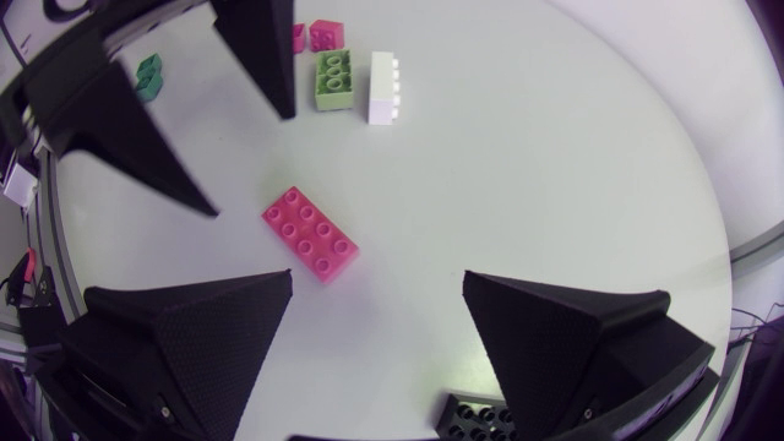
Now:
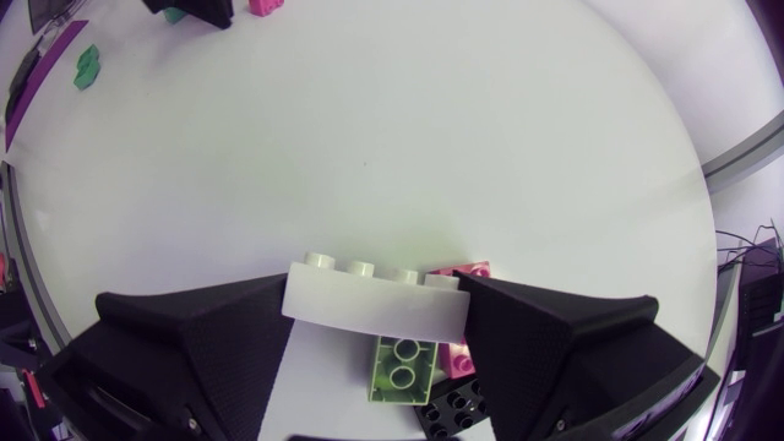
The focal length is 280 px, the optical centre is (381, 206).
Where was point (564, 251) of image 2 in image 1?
hidden
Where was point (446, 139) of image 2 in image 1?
[524, 252]
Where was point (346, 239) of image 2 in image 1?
[428, 341]
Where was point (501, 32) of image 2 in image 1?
[578, 128]
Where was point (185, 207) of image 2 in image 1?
hidden
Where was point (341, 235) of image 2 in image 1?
[424, 337]
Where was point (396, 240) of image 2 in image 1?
[470, 345]
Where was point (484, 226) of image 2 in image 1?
hidden
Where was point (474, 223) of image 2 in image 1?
hidden
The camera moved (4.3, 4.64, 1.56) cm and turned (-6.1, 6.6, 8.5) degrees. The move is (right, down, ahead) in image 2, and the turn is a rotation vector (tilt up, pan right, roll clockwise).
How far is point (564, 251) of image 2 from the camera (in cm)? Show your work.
Match in image 1: hidden, so can't triangulate
Depth by eye ≈ 17.5 cm
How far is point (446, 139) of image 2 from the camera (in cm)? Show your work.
Match in image 1: (524, 252)
Lens distortion: too large to triangulate
Depth by eye ≈ 18.9 cm
